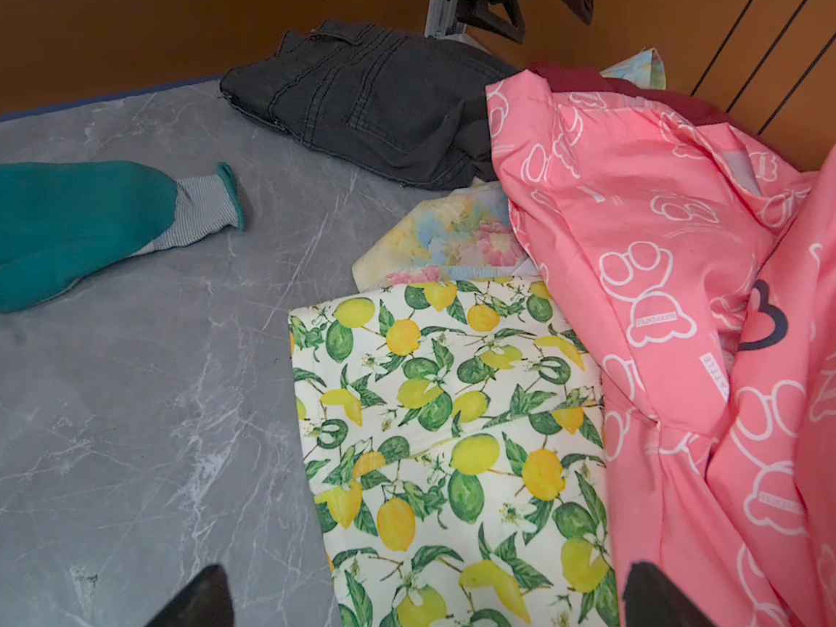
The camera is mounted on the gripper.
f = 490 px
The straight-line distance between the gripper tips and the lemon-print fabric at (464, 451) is 15.8 centimetres.
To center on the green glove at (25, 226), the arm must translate left.
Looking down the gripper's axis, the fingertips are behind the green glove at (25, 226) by 24.8 centimetres.
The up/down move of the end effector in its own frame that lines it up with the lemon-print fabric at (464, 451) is 8.6 centimetres down.
